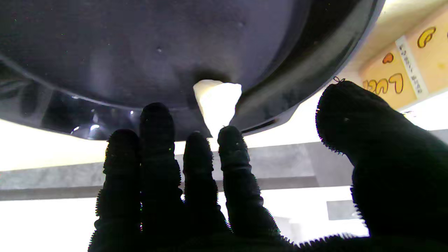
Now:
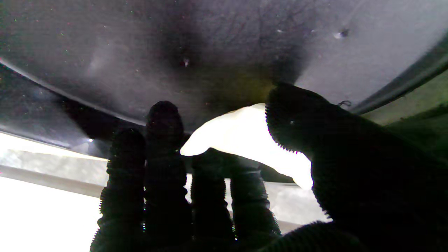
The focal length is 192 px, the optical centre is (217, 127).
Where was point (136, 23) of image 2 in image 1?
[125, 27]
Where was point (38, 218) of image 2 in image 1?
[31, 230]
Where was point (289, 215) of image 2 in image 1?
[261, 172]
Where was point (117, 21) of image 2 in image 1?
[112, 27]
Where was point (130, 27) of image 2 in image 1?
[121, 29]
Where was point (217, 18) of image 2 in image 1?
[173, 19]
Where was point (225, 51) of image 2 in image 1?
[181, 38]
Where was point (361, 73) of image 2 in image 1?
[260, 40]
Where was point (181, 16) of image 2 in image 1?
[152, 20]
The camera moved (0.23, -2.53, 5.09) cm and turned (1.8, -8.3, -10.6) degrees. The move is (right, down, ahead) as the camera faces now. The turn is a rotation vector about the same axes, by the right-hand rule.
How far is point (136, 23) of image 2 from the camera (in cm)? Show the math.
Match in image 1: (125, 27)
Lens distortion: small
With the camera's turn undone = (125, 27) rotated by (-1.8, 8.3, 10.6) degrees = (176, 27)
Disparity in x = 176 − 136 = 40 px
Pixels from centre = 176 − 217 = -41 px
Depth = (focal length × move right − pixels from centre × move ahead) ÷ disparity = (192 × 0.23 − (-41) × 5.09) ÷ 40 = (44.16 − (-208.69)) ÷ 40 = 252.85 ÷ 40 = 6.3 cm
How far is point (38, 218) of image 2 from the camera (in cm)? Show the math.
Match in image 1: (31, 230)
Lens distortion: too large to triangulate
Depth by eye ≈ 35.0 cm
